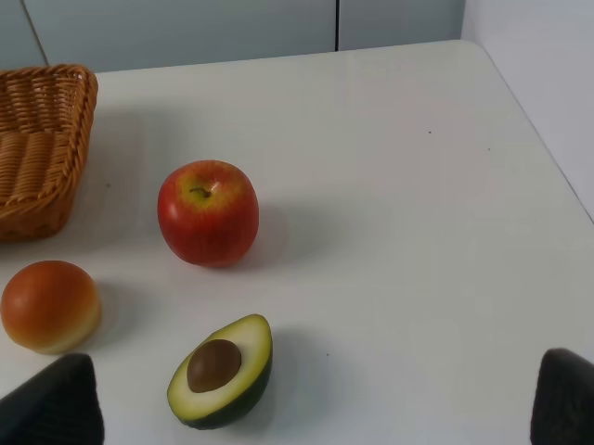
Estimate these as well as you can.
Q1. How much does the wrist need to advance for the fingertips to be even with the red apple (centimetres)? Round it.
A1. 29 centimetres.

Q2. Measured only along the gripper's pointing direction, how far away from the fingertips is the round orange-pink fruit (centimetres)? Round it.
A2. 24 centimetres.

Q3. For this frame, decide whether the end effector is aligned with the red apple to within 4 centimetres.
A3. No.

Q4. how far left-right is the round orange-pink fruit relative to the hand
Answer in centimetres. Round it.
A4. 17 centimetres to the left.

